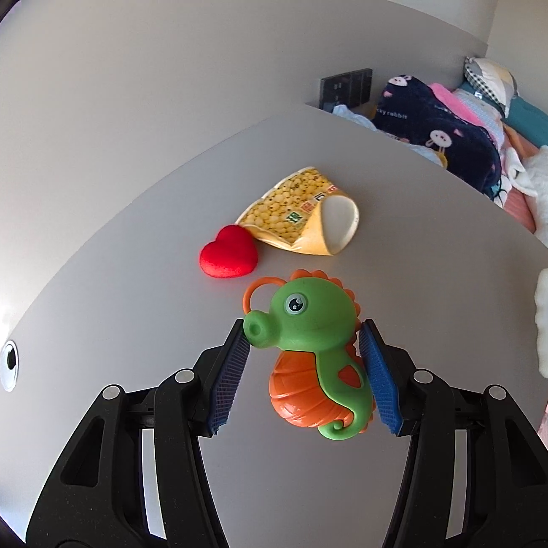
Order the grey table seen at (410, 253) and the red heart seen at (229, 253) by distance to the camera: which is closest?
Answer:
the red heart
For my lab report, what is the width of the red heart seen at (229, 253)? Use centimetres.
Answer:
approx. 4.6 cm
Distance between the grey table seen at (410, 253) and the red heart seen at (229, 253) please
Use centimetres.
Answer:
approx. 15.9 cm
